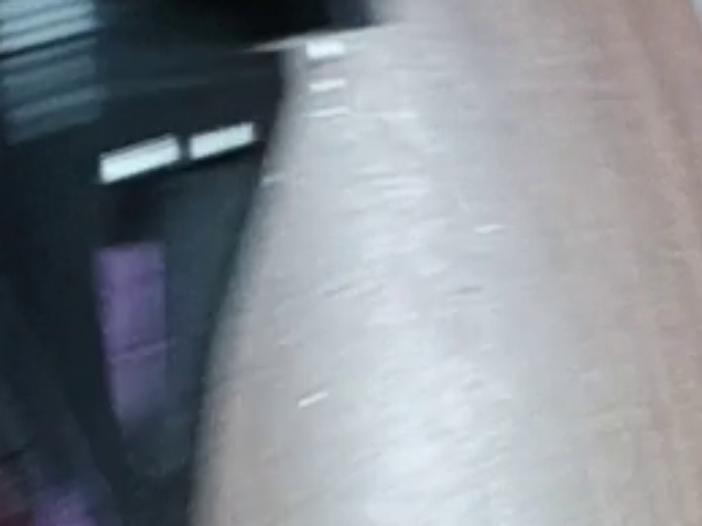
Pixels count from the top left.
How far away does pixel [497, 416] sit from the point where this was shot? (Unit: mm)
174
is the camera less than 400 mm away from pixel [413, 90]
Return a boolean.
True
How far is pixel [497, 416] from pixel [535, 454]? (Unit: mm)
11
